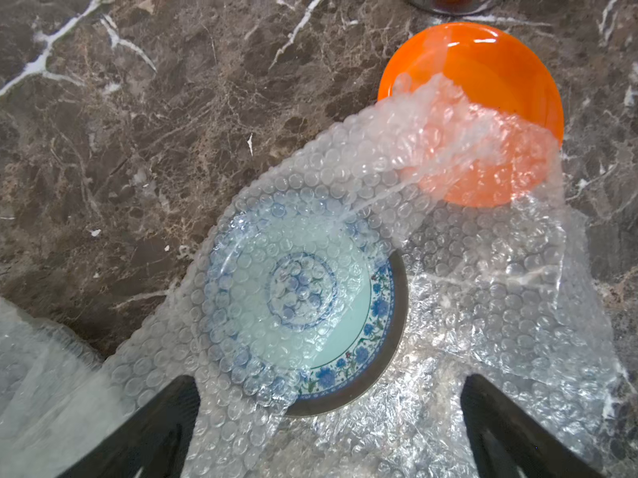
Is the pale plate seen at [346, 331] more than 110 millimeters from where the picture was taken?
yes
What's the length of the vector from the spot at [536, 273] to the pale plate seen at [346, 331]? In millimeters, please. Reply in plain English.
I get 160 millimeters.
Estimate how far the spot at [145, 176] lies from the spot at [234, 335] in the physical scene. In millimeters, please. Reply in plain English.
About 140 millimeters, straight-line.
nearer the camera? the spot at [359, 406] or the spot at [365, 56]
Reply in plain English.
The spot at [359, 406] is the nearer one.
